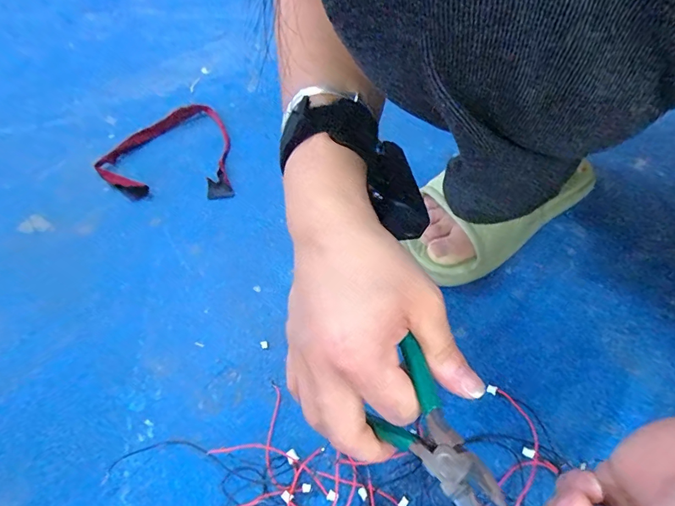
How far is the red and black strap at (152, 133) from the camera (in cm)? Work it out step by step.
Endpoints: (94, 163), (226, 162)
Physical span ≈ 16.3 cm
Apparent span = √((226 − 94)² + (163 − 162)²) = 132 px
Focal length ≈ 410 px
Distance = focal length × physical span / apparent span = 410 × 16.3 / 132 = 50.6 cm
